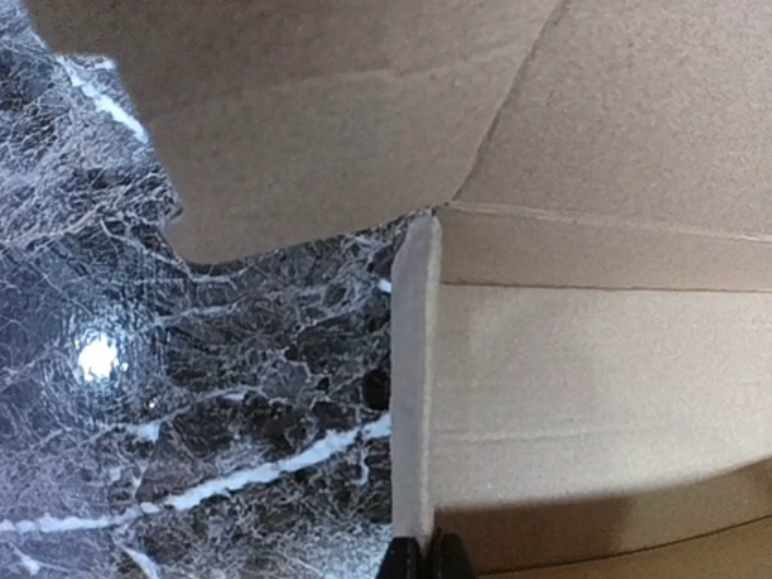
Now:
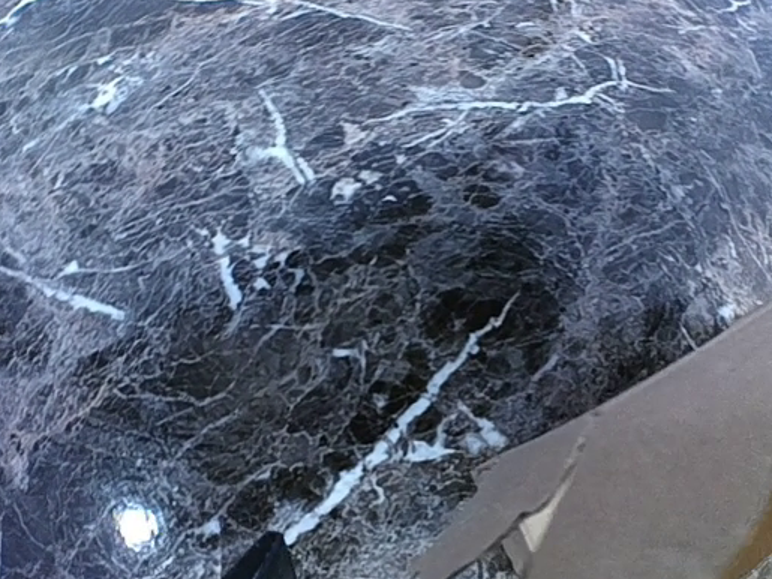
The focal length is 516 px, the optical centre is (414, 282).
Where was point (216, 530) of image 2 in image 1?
[153, 437]
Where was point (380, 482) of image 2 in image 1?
[369, 460]
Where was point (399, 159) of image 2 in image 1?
hidden
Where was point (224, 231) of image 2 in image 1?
hidden
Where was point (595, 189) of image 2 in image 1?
hidden
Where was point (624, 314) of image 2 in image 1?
hidden
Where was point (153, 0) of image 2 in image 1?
out of view
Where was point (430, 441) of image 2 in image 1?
hidden
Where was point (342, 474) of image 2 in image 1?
[329, 433]
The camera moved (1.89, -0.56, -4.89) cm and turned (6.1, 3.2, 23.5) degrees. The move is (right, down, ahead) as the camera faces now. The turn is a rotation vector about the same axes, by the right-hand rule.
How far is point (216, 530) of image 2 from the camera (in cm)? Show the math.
In image 1: (153, 437)
Lens distortion: too large to triangulate
Estimated depth ≈ 18.3 cm
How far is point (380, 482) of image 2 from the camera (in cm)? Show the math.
In image 1: (369, 460)
Lens distortion: too large to triangulate
Estimated depth ≈ 20.2 cm
